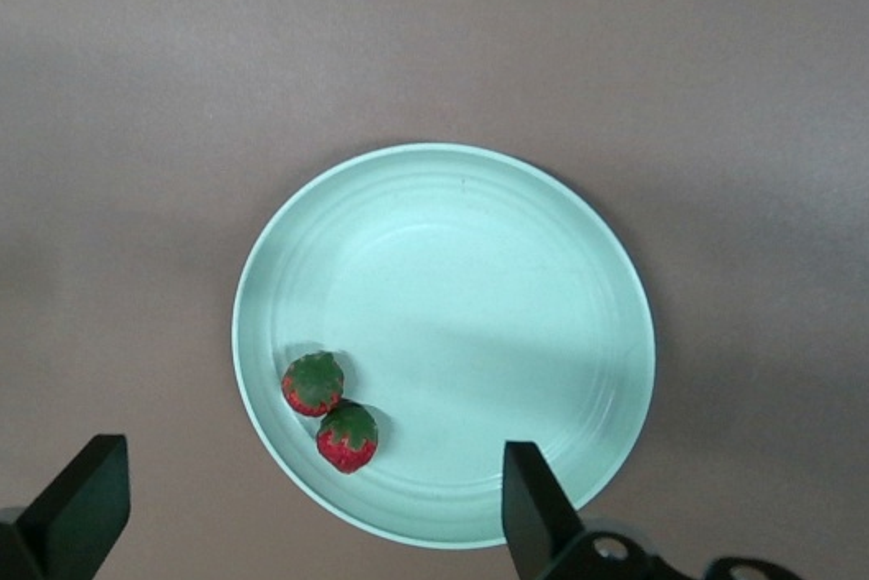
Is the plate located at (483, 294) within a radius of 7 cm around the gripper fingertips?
Nope
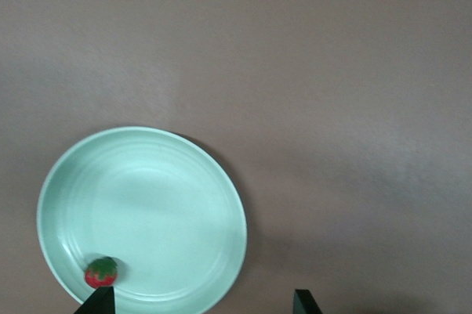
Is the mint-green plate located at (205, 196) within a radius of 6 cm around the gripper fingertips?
Nope
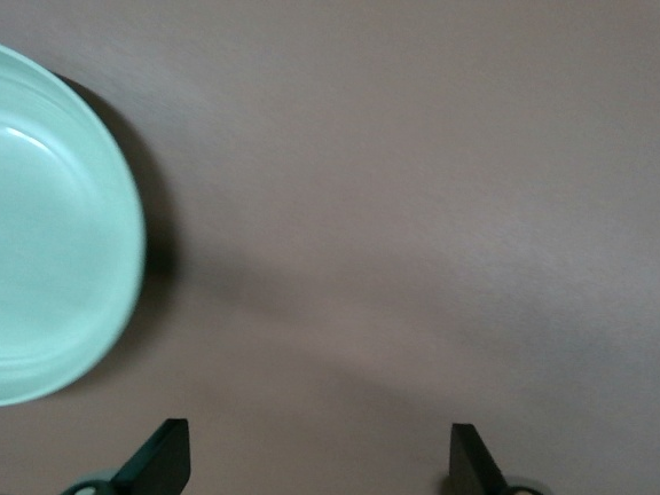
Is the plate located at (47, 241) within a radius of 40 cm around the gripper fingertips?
Yep
